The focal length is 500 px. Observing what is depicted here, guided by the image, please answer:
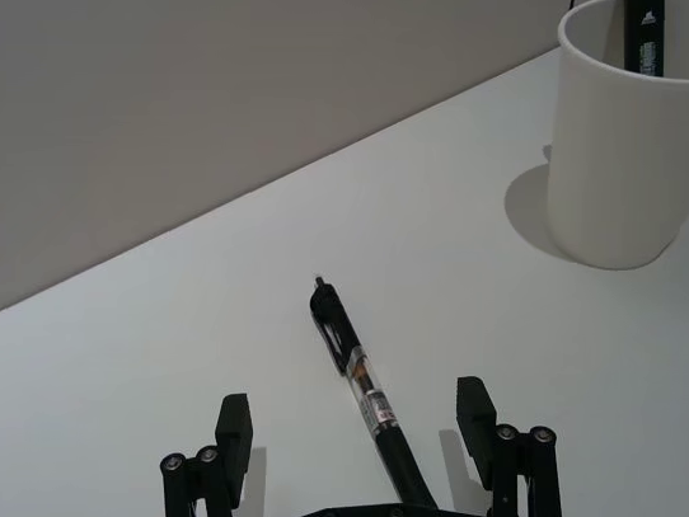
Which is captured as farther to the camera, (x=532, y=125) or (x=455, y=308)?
(x=532, y=125)

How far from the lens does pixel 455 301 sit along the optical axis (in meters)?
0.26

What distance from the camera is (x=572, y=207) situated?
0.25 m

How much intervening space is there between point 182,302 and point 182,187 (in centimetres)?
7.7

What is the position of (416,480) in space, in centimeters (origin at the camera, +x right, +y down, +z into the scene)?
(2.6, 8.0, 18.3)

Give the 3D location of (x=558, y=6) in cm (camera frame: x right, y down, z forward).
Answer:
(18.1, -21.3, 41.4)

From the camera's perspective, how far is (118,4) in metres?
0.23

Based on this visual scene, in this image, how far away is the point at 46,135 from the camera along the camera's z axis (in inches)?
9.51

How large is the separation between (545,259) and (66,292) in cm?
26.2

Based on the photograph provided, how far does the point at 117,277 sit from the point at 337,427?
0.15 meters

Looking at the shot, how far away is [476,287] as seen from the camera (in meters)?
0.26

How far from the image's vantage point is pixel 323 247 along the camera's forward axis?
11.44 inches

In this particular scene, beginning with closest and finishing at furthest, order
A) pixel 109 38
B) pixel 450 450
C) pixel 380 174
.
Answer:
1. pixel 450 450
2. pixel 109 38
3. pixel 380 174

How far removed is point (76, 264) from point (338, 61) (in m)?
0.20

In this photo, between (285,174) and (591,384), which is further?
(285,174)

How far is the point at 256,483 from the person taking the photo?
0.20 metres

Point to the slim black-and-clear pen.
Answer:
(351, 365)

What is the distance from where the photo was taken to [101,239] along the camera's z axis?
28.7cm
